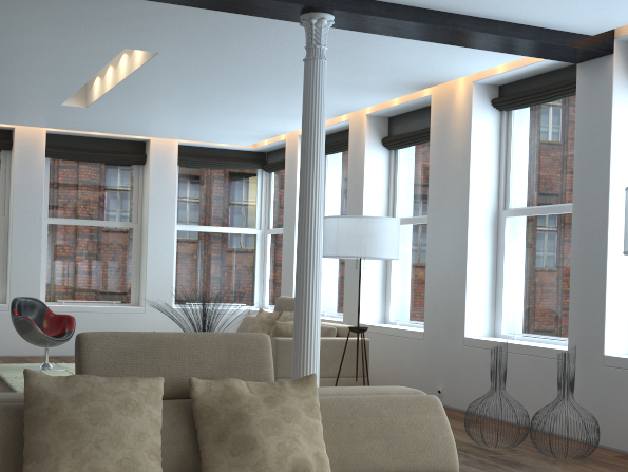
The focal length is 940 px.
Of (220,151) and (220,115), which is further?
(220,151)

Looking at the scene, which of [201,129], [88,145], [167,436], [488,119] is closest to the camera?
[167,436]

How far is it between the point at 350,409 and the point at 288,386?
0.33 meters

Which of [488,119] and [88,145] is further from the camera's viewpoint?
[88,145]

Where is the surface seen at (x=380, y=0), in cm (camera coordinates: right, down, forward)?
(43, -153, 620)

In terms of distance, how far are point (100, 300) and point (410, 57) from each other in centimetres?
678

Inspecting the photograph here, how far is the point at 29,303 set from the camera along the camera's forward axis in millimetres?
10842

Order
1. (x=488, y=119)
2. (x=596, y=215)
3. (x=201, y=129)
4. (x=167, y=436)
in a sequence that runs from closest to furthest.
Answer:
(x=167, y=436) < (x=596, y=215) < (x=488, y=119) < (x=201, y=129)

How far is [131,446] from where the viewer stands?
10.5 feet

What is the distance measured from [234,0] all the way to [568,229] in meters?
3.56

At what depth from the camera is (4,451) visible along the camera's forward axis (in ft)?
10.4

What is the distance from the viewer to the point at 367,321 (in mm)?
10462

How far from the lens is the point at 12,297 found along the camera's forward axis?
39.6ft

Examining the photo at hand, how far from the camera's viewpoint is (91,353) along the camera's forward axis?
345 centimetres

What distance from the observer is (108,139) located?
509 inches

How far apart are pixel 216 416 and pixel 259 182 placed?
34.9 feet

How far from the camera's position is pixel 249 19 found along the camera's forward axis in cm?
672

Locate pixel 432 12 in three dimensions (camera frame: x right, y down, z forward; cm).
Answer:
(79, -150, 638)

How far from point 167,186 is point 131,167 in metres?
0.62

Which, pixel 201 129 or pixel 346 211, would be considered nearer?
pixel 346 211

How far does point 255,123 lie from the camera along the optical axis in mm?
11265

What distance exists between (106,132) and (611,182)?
735 cm

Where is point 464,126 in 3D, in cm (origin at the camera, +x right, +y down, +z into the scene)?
(139, -101, 874)
